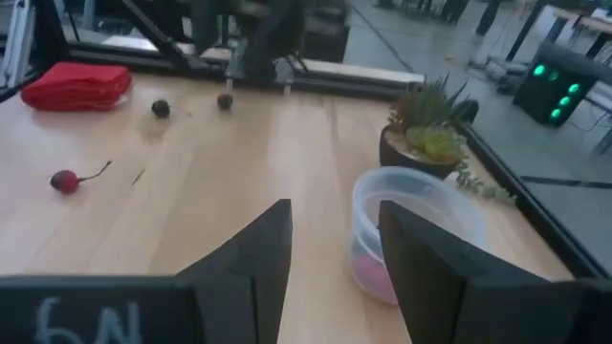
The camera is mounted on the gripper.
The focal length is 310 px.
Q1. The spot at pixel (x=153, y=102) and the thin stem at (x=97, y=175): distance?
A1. about 14.7 centimetres

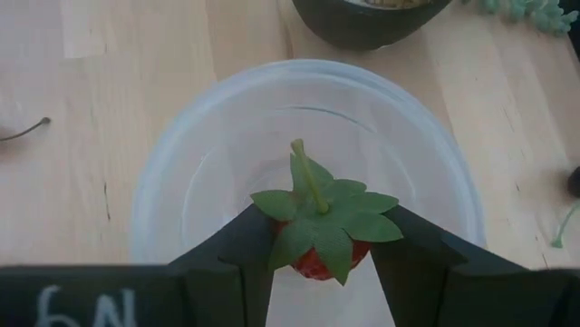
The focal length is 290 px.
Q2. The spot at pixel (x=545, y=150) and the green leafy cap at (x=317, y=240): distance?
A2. about 18.4 centimetres

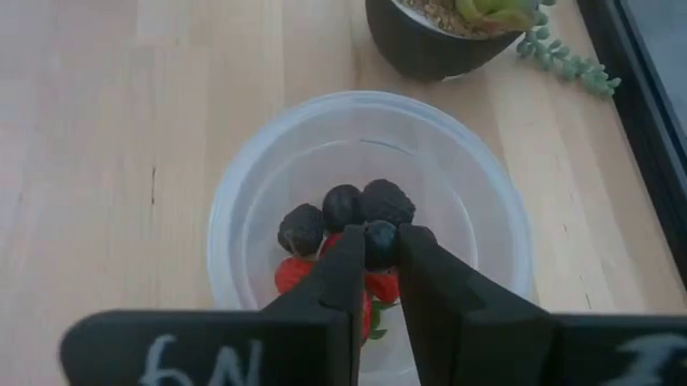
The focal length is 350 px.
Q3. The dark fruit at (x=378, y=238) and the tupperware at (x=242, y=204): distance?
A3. about 4.5 centimetres

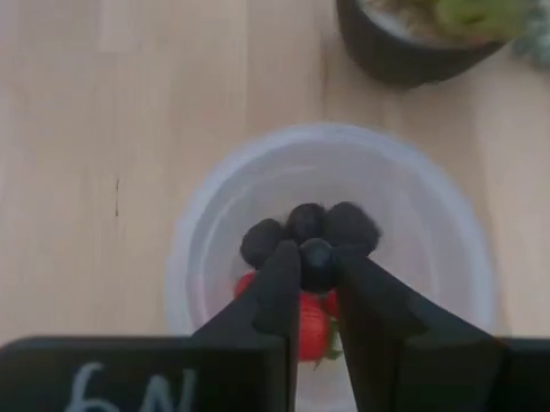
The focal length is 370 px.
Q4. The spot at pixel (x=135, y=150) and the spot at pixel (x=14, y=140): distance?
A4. about 7.0 centimetres

